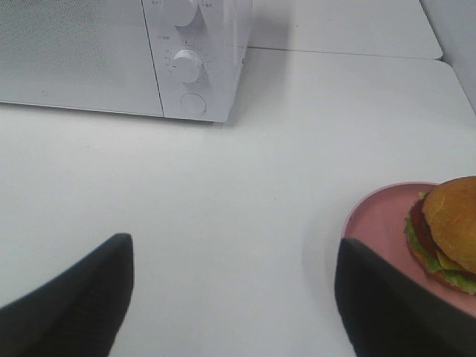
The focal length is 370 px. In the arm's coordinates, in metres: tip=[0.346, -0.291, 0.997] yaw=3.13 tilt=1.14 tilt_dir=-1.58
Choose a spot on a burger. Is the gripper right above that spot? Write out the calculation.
Burger: at (451, 224)
Going straight down, the gripper lands: below the picture
Offset right in the picture ~ 0.178 m
Offset up in the picture ~ 0.115 m
Picture right, in the arm's axes = (cos(yaw), sin(yaw)) = (cos(3.13), sin(3.13)) = (-1.000, 0.012)
Picture up, in the arm's axes = (-sin(yaw), cos(yaw)) = (-0.012, -1.000)
Move = offset right * picture right + offset up * picture up = 0.178 * (-1.000, 0.012) + 0.115 * (-0.012, -1.000) = (-0.179, -0.113) m
Target = tip + move = (0.346, -0.291) + (-0.179, -0.113) = (0.167, -0.404) m
Distance to move = sqrt((-0.179)**2 + (-0.113)**2) = 0.212 m
Lined up (within 0.02 m)? 0.212 >= 0.02, so no
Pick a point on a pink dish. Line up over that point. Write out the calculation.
Pink dish: at (375, 216)
Going straight down, the gripper lands: below the picture
Offset right in the picture ~ 0.153 m
Offset up in the picture ~ 0.177 m
Picture right, in the arm's axes = (cos(yaw), sin(yaw)) = (cos(3.13), sin(3.13)) = (-1.000, 0.012)
Picture up, in the arm's axes = (-sin(yaw), cos(yaw)) = (-0.012, -1.000)
Move = offset right * picture right + offset up * picture up = 0.153 * (-1.000, 0.012) + 0.177 * (-0.012, -1.000) = (-0.155, -0.175) m
Target = tip + move = (0.346, -0.291) + (-0.155, -0.175) = (0.191, -0.466) m
Distance to move = sqrt((-0.155)**2 + (-0.175)**2) = 0.234 m
Lined up to begin with (within 0.02 m)? 0.234 >= 0.02, so no
